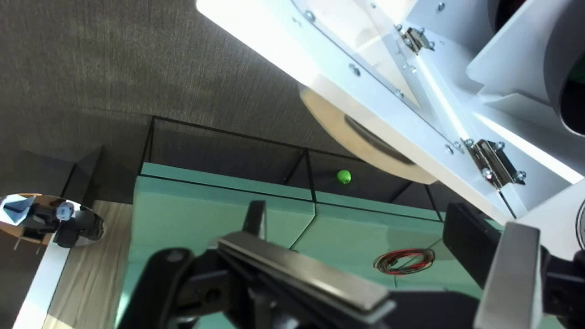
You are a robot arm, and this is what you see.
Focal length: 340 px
Find the distance between the green bench at <220, 210> and the camera.
A: 2.2 m B: 1.4 m C: 5.0 m D: 3.3 m
B
What's the distance between the green bench at <220, 210> and pixel <32, 155>?
A: 1.9 m B: 0.6 m C: 1.1 m D: 0.3 m
C
camera to pixel <92, 159> longer than camera to pixel <466, 49>?
A: Yes B: No
A
